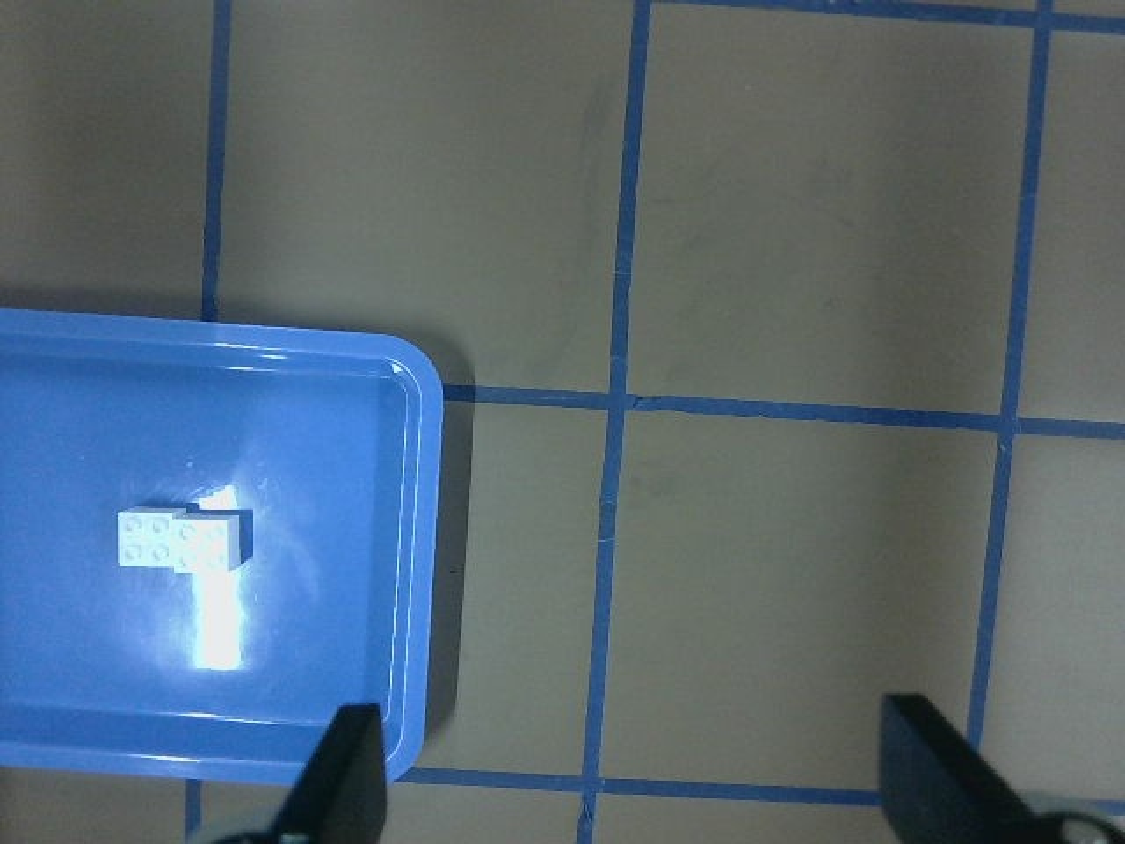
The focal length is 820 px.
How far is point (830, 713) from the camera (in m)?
0.510
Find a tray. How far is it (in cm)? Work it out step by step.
Position in the image: (153, 672)
Opposite edges: (197, 777), (223, 324)
Size in the image = √((223 − 197)² + (777 − 324)²) = 454 px
Actual size ≈ 26.5 cm
Depth = focal length × actual size / size in the image = 820 × 26.5 / 454 = 47.9 cm
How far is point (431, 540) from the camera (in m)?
0.469
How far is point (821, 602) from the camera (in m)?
0.505
